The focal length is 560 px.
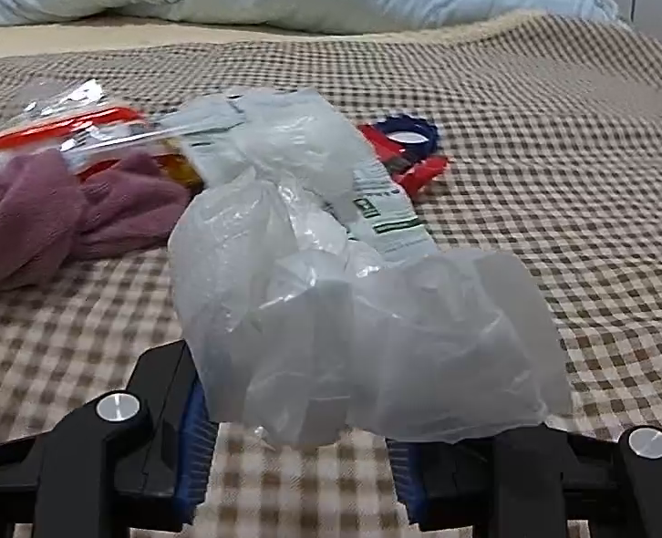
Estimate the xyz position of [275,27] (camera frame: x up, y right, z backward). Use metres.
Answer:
(0.436, -0.099, -0.953)

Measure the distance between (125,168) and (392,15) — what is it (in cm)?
71.1

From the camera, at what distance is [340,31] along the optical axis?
0.90 m

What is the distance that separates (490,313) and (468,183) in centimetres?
34.6

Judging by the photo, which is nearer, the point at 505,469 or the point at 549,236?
the point at 505,469

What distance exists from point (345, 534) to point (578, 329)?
0.15m

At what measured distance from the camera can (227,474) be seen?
0.18 metres

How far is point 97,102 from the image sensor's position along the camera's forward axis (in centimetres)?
31.7

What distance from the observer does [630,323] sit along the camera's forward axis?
255mm

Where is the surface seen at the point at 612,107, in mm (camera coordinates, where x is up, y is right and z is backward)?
(166, 317, -553)

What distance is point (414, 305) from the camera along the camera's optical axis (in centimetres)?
7.4

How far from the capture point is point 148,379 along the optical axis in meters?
0.09

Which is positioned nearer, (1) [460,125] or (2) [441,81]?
(1) [460,125]

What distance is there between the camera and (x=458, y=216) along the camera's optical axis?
1.190 feet

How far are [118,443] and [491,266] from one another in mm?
59

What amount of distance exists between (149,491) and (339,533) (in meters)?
0.11

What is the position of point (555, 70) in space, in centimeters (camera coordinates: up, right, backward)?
(26.4, 31.9, -70.6)

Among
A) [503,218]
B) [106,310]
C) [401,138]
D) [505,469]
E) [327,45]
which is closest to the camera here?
[505,469]

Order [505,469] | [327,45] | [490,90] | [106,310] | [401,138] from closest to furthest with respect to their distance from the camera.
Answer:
[505,469]
[106,310]
[401,138]
[490,90]
[327,45]

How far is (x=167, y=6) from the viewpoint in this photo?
3.400 feet

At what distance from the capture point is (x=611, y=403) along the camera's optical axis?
0.21 meters

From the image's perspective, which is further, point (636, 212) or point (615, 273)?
point (636, 212)
